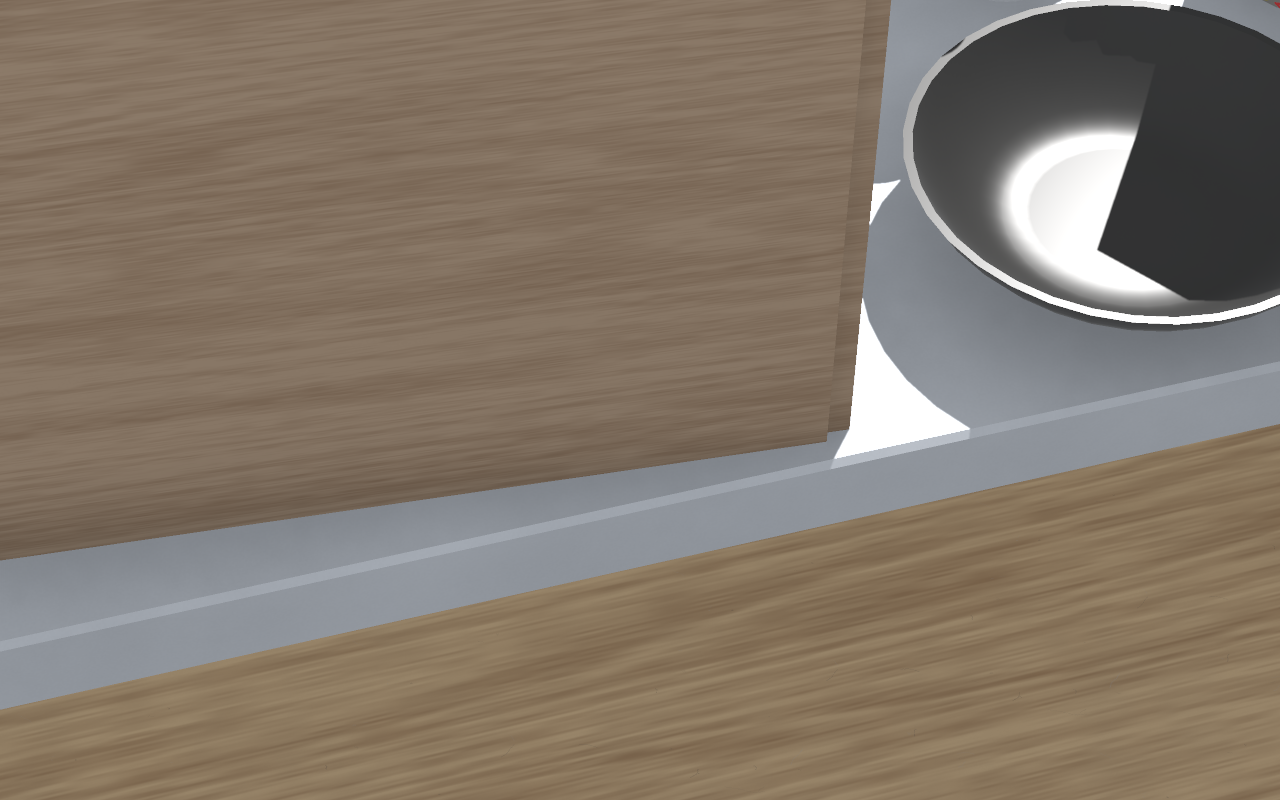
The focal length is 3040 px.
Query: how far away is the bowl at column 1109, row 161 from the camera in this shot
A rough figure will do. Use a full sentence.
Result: From the lens, the bowl at column 1109, row 161 is about 39in away.
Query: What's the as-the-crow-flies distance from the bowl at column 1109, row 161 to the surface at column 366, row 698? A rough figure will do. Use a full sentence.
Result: The straight-line distance between the bowl at column 1109, row 161 and the surface at column 366, row 698 is 33in.
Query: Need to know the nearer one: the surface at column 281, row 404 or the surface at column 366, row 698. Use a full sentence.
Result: Looking at the surface at column 281, row 404 and the surface at column 366, row 698, what sits nearer the lens is the surface at column 281, row 404.
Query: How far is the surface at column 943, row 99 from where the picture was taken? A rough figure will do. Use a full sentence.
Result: From where the picture was taken, the surface at column 943, row 99 is about 38in away.
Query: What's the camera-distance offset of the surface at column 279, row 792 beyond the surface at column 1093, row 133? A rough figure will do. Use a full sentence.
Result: Relative to the surface at column 1093, row 133, the surface at column 279, row 792 is further back by 27in.
